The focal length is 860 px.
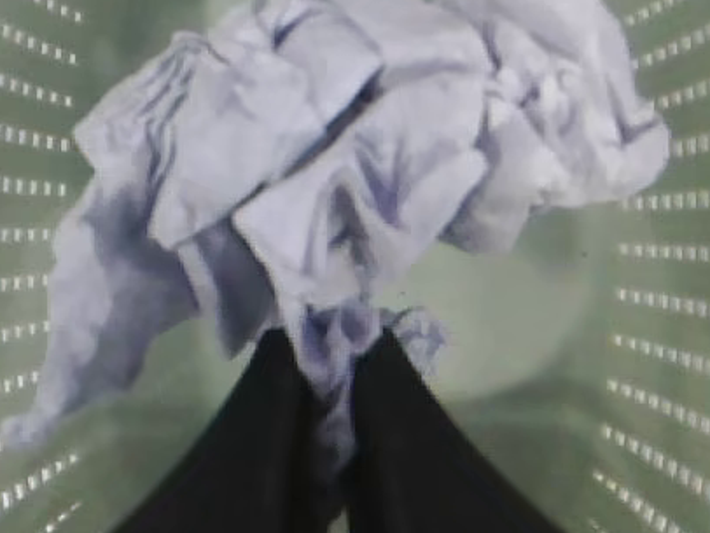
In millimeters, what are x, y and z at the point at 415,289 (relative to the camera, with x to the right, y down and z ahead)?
(15, 5, 212)

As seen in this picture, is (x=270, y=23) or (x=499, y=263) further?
(x=499, y=263)

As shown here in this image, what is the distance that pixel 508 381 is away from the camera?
212 mm

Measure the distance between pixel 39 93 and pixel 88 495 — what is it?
9.3 centimetres

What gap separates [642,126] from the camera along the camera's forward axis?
0.13 m

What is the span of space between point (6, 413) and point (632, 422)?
0.13m

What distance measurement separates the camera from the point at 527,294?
21.1cm

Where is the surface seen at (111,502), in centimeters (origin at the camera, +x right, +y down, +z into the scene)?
(-5.7, 5.5, 20.7)

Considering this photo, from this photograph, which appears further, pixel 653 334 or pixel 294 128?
pixel 653 334

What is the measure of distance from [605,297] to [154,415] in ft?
0.36

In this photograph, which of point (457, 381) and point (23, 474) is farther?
point (457, 381)

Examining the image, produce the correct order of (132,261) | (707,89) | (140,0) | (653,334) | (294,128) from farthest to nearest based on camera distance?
(140,0) > (653,334) > (707,89) > (132,261) > (294,128)

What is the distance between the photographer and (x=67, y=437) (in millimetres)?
202

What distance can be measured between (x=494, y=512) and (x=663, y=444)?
118mm

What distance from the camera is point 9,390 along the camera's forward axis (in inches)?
7.10

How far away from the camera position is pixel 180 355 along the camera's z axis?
21.2 cm

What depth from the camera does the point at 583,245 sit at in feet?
0.69

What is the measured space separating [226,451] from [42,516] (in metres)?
0.12

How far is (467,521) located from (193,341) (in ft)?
0.47

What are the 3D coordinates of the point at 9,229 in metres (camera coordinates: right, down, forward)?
(-0.074, -0.008, 0.183)

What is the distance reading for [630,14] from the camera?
0.20 metres

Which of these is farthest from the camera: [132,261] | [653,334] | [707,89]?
[653,334]

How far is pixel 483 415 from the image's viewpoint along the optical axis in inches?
8.36
